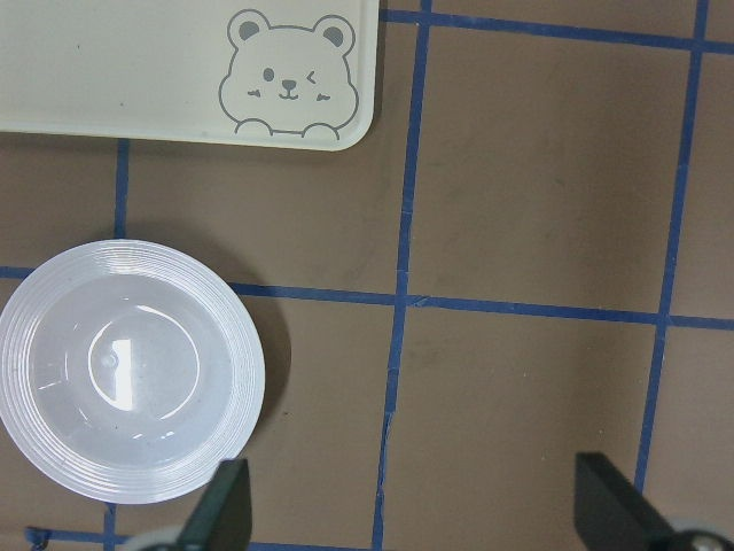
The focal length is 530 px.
**Question:** If I drew a straight line from the pale tray near 139,70 to the round white plate near 120,370, how long would it be (inches)?
**Answer:** 10.1

**Question:** What distance is the round white plate near 120,370 from the camera at (inches)?
**Answer:** 18.3

**Question:** Looking at this photo, what's the depth of the spot at pixel 701,431 (inches)?
**Answer:** 19.4

**Question:** how far away is the spot at pixel 170,223 from the camera in this shot
Answer in inches.
**Answer:** 18.0

**Question:** Would you say the spot at pixel 421,402 sits under 30 in away from the camera?
**Answer:** yes

**Question:** Using depth, how far is the spot at pixel 421,402 from the spot at pixel 270,253 (inches)?
**Answer:** 7.5

**Question:** Camera distance of the pale tray near 139,70 (inches)?
**Answer:** 17.3

**Question:** Tell me the distance from the viewpoint to the spot at pixel 270,253. Answer in inches.
**Answer:** 18.2

